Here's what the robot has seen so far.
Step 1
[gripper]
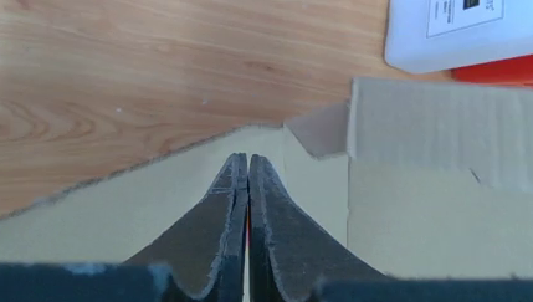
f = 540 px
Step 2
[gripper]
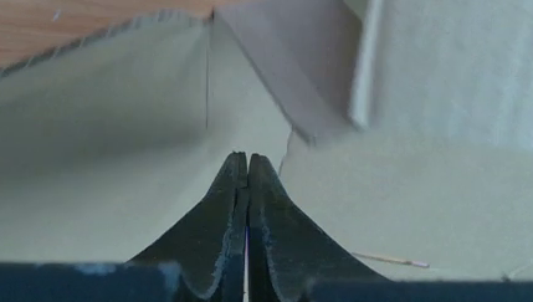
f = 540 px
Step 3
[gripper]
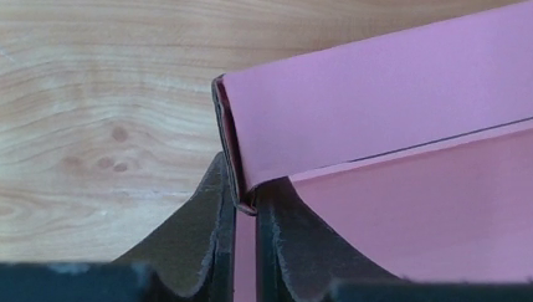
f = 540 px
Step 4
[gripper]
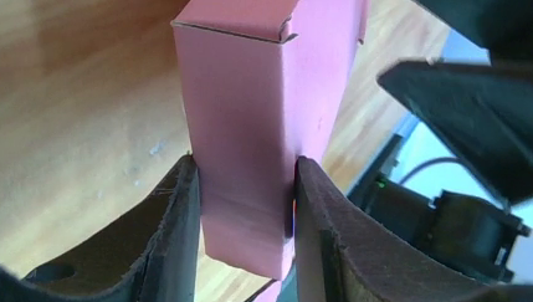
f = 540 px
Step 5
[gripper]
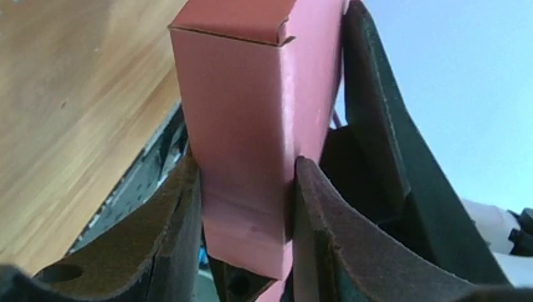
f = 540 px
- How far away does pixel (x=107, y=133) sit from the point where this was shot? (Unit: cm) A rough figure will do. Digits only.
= 31
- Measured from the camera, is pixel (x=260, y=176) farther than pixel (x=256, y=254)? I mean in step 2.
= Yep
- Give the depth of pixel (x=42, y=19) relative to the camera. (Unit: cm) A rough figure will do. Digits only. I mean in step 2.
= 26
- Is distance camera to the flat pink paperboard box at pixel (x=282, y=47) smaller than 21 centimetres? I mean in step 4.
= Yep
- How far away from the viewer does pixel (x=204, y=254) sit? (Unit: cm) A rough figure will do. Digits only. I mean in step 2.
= 8
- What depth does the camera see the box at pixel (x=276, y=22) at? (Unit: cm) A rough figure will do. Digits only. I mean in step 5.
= 10
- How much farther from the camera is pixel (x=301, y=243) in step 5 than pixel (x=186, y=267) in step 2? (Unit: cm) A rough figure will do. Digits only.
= 5
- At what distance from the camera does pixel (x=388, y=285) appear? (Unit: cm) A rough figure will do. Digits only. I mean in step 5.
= 7
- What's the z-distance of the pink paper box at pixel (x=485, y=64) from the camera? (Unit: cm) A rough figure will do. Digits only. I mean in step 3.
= 10
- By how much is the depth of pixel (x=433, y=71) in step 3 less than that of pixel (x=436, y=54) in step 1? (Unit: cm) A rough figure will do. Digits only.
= 34
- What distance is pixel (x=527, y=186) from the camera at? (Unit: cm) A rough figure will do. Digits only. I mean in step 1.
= 17
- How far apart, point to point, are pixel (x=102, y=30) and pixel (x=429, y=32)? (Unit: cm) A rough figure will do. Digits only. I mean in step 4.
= 49
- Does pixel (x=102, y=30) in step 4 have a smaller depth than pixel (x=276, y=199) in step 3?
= Nope
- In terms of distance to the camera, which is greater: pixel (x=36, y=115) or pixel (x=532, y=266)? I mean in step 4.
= pixel (x=532, y=266)
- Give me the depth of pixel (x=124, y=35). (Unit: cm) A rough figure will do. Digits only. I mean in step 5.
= 25
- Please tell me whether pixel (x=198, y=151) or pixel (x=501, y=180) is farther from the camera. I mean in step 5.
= pixel (x=501, y=180)
